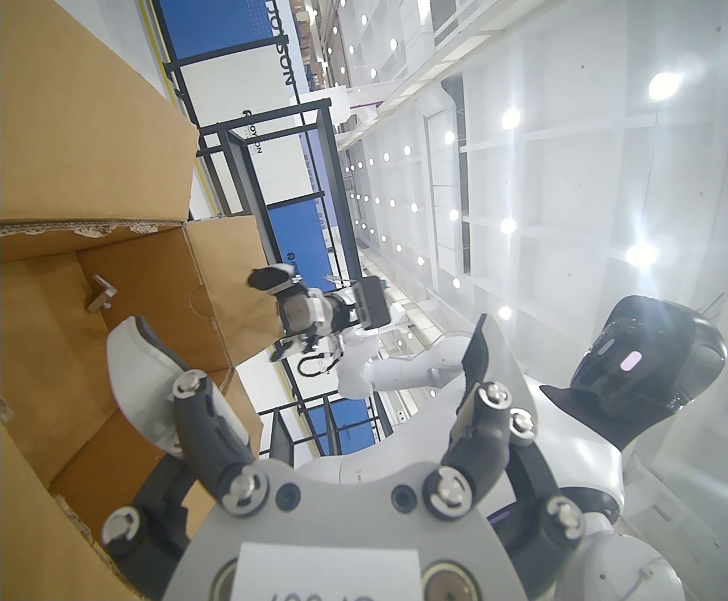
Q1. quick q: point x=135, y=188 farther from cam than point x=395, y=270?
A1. No

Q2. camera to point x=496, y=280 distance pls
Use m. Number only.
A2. 5.80

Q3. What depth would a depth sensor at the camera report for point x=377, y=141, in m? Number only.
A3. 8.07

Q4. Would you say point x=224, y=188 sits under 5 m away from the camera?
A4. Yes

